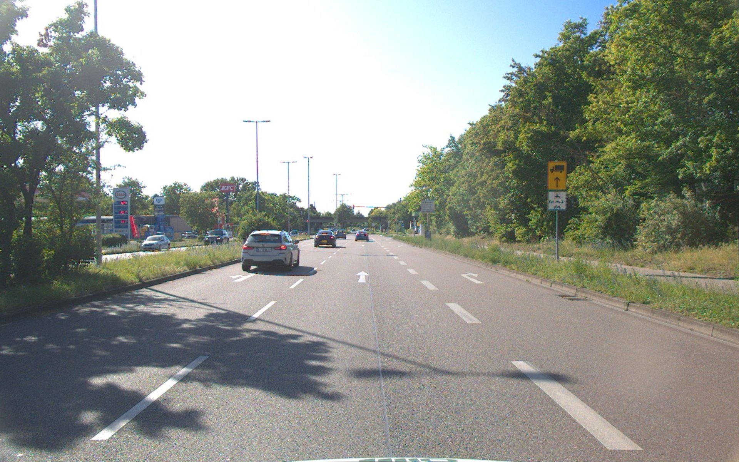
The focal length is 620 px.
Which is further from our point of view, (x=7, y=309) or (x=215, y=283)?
(x=215, y=283)

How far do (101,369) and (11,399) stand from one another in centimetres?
128

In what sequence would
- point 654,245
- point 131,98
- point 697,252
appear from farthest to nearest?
point 654,245, point 697,252, point 131,98

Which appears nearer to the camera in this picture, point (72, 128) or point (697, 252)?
point (72, 128)

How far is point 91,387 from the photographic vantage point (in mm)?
6107

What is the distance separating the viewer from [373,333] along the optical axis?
372 inches

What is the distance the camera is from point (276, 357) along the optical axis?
772cm

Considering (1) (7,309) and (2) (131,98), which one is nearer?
(1) (7,309)

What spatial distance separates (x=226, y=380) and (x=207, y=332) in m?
3.04

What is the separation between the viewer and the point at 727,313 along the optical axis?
973 cm

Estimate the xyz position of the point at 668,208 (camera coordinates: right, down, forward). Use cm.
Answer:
(1040, -63, 2204)

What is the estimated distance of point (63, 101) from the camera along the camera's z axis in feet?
46.0

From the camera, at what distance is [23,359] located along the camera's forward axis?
296 inches

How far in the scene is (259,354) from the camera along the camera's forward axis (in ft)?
25.7

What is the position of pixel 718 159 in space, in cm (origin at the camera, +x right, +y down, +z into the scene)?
(1077, -203, 1954)

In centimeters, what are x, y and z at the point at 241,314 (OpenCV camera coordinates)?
(-249, 154, 1150)

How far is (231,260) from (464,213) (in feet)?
128

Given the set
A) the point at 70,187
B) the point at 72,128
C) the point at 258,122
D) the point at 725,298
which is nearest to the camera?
the point at 725,298

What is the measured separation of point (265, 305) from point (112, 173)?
807 cm

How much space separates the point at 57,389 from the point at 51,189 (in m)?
12.5

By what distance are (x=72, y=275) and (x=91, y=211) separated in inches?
74.5

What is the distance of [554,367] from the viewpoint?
7.15 m

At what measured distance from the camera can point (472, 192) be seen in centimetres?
5415
